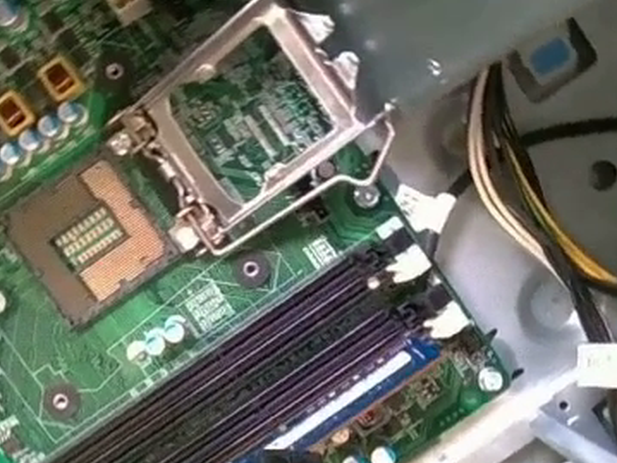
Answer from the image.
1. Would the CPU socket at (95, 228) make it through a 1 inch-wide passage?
no
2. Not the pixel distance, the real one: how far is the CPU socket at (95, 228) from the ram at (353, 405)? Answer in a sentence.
That's roughly 3.8 inches.
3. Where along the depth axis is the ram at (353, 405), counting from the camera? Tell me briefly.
Somewhere near 7.6 inches.
